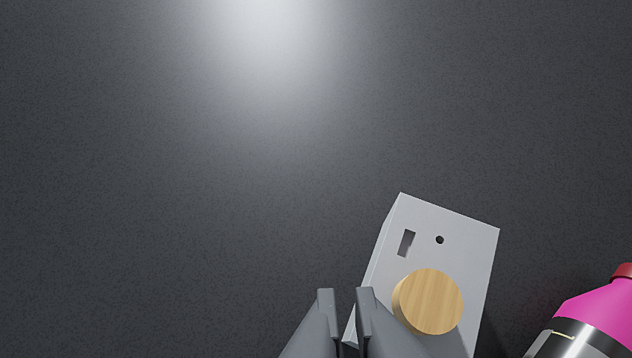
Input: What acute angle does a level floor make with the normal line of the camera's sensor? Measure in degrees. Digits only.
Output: 65
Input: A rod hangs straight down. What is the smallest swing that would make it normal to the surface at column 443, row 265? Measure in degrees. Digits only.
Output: 0
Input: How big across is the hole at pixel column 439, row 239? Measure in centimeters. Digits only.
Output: 0.5
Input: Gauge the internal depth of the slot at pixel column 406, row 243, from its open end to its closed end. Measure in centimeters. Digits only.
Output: 0.5
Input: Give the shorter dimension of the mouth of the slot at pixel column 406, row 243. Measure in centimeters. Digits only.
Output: 0.7
